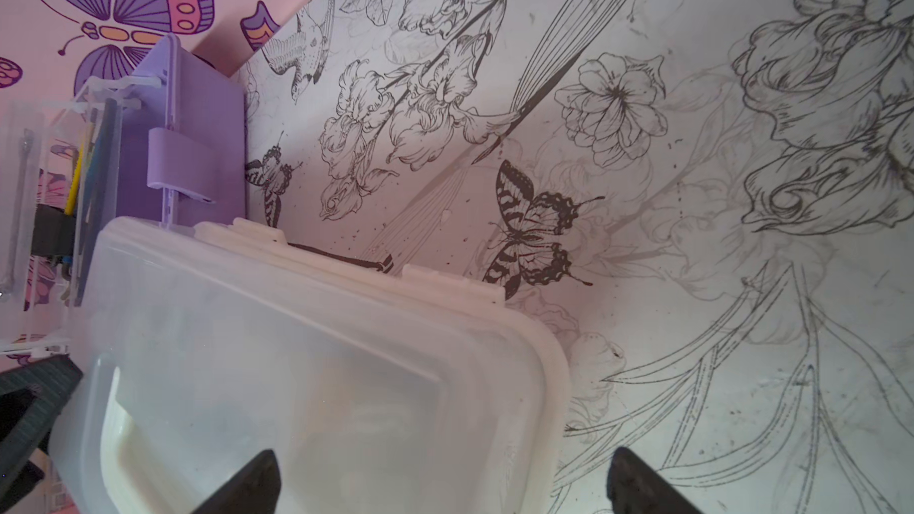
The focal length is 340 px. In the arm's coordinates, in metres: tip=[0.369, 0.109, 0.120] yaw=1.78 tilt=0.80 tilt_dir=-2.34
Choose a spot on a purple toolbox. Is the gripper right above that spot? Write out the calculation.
Purple toolbox: at (184, 134)
Where the gripper would land: (541, 407)
Gap right in the image ≈ -0.285 m
Gap up in the image ≈ 0.199 m
Image right, in the arm's axes = (cos(yaw), sin(yaw)) = (cos(1.78), sin(1.78)) = (-0.208, 0.978)
Image up, in the arm's axes = (-sin(yaw), cos(yaw)) = (-0.978, -0.208)
Move = gap right * image right + gap up * image up = -0.285 * (-0.208, 0.978) + 0.199 * (-0.978, -0.208) = (-0.135, -0.320) m
Target = tip + move = (0.369, 0.109) + (-0.135, -0.320) = (0.234, -0.211) m
Length of the move = sqrt((-0.135)^2 + (-0.320)^2) = 0.347 m
Lined up (within 0.02 m)? 0.347 >= 0.02, so no
